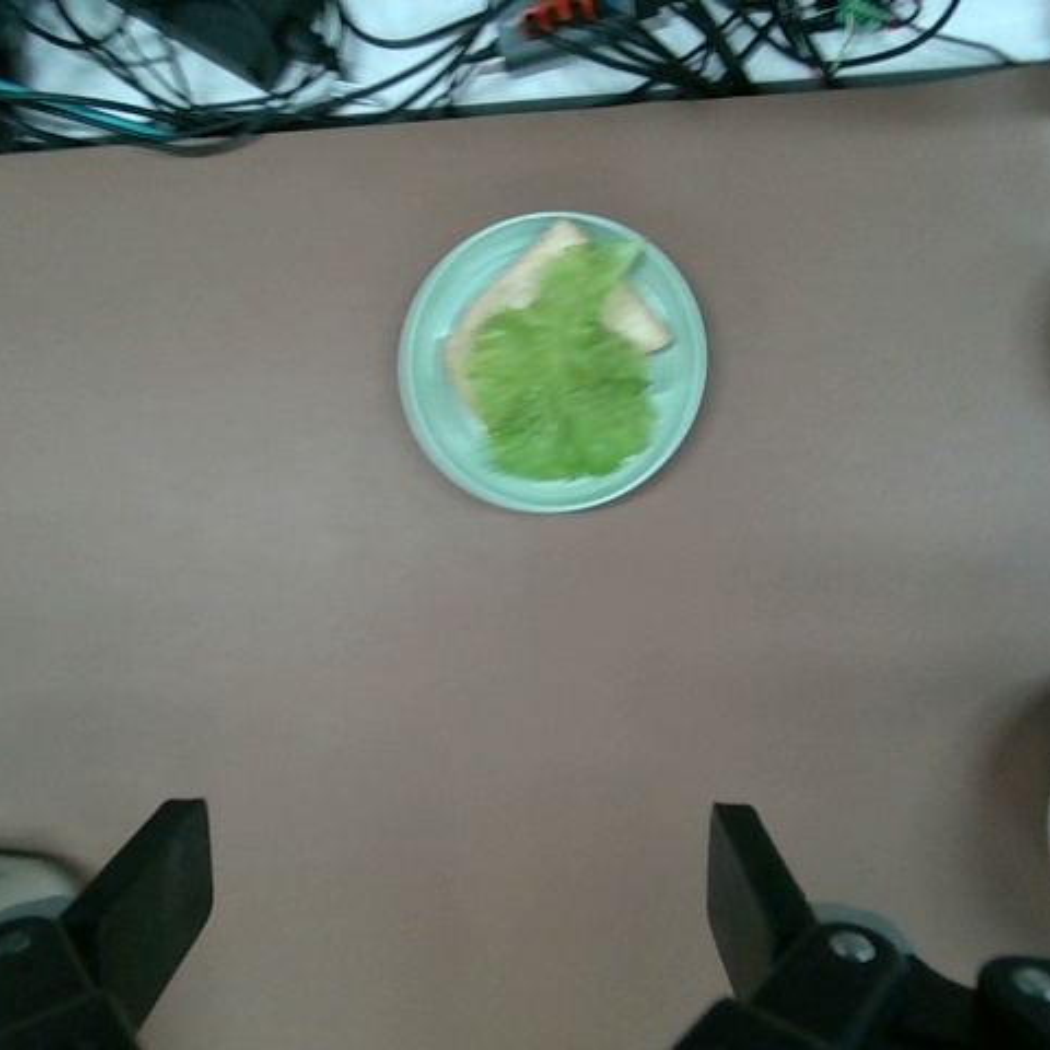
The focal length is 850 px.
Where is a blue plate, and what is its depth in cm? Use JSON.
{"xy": [449, 432], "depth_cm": 58.1}
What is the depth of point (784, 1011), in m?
0.09
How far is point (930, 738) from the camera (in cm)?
55.9
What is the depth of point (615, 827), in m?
0.58
